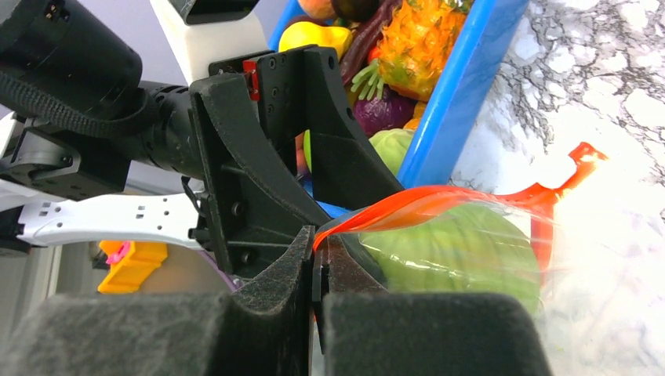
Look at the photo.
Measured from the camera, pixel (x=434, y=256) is 14.5 cm away.
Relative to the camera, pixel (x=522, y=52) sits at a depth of 37.9 cm.
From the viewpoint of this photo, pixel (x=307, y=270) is 9.6 cm away.
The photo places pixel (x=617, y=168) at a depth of 29.3 cm.
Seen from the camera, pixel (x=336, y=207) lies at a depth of 22.9 cm.
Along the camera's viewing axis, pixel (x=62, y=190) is 23.7 cm out.
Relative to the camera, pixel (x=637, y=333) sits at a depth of 25.5 cm.
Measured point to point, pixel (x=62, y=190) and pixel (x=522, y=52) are 45.5 cm apart.
